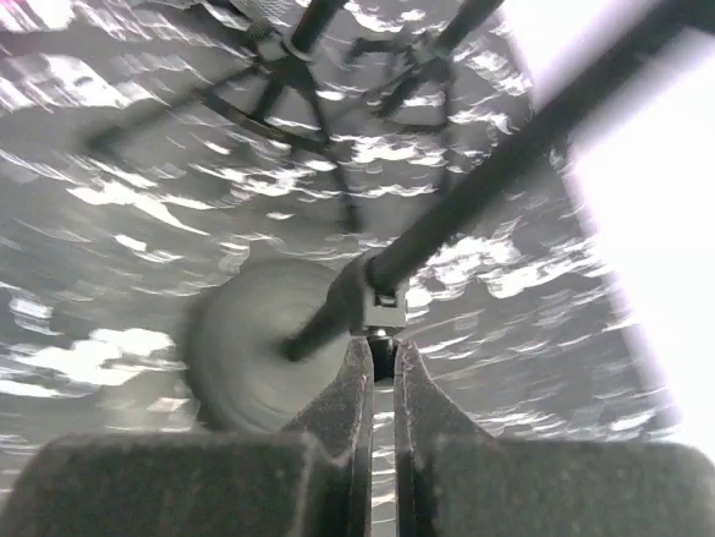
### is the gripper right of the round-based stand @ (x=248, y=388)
Yes

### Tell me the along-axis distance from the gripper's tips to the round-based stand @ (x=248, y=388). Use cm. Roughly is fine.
About 5 centimetres, forward only.

